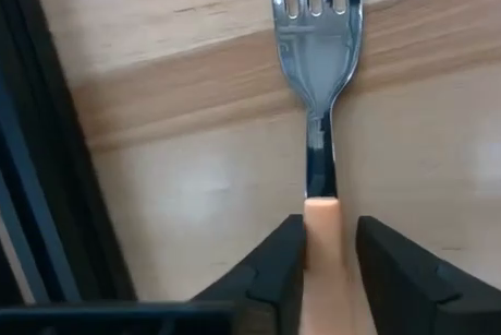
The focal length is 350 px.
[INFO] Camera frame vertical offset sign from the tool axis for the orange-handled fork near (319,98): up
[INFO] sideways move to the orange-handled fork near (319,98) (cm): 0.5 left
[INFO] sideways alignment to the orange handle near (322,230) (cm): 0.4 left
